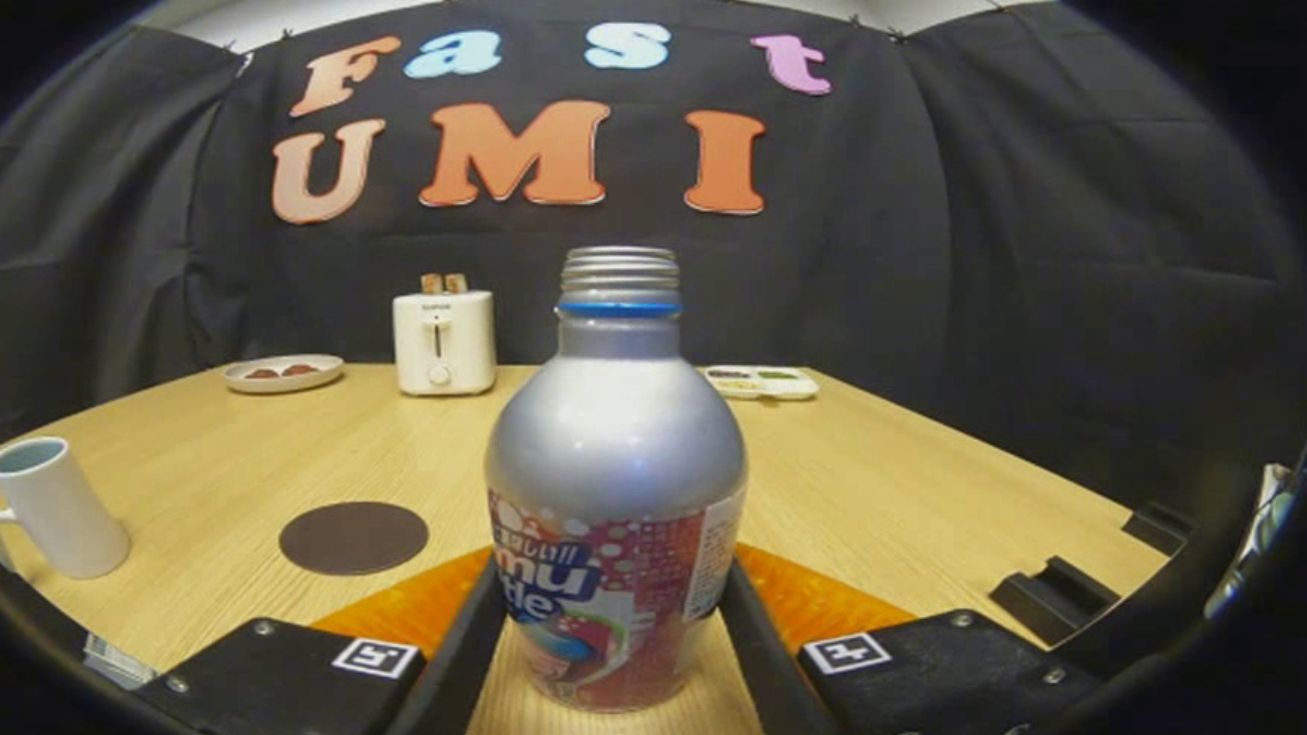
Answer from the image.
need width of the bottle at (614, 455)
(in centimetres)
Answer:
6.3 centimeters
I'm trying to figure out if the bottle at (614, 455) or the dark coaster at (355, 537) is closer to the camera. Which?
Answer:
the bottle
